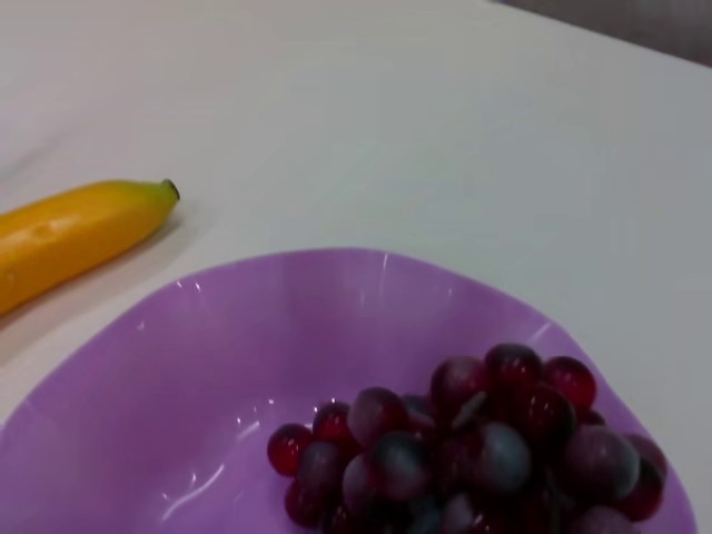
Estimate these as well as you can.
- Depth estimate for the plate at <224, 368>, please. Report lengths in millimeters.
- About 267 mm.
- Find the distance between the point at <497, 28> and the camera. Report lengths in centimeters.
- About 52.7 cm.
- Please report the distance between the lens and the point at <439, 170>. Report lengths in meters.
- About 0.409 m.
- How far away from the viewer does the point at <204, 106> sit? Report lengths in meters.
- About 0.457 m.
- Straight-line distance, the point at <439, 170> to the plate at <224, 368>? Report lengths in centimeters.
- About 20.1 cm.
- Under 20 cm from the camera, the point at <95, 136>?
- No.
